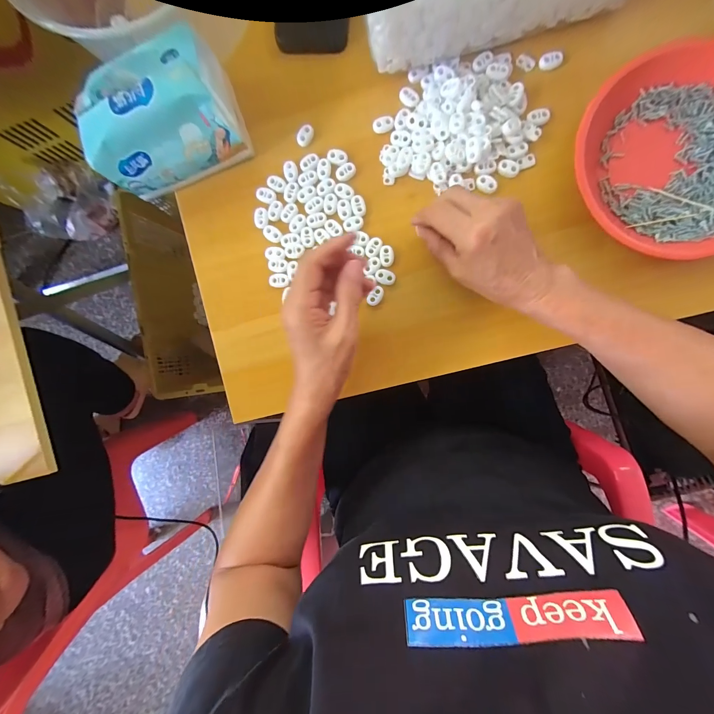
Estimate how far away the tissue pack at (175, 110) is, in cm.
31.0
